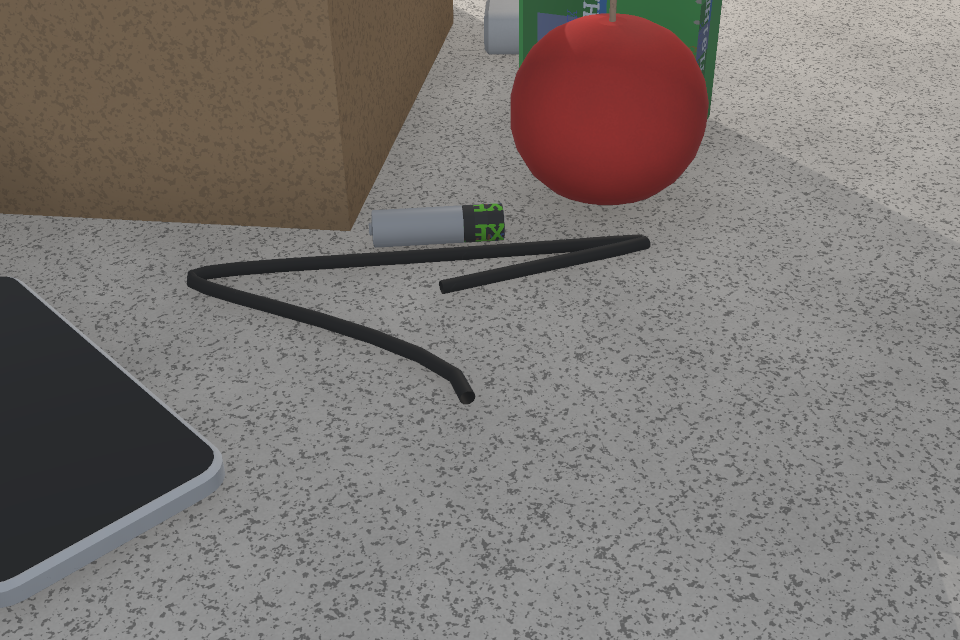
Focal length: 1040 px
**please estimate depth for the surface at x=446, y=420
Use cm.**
31.1 centimeters

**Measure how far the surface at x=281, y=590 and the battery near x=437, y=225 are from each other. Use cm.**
17.1 centimeters

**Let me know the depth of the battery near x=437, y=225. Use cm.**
39.1 centimeters

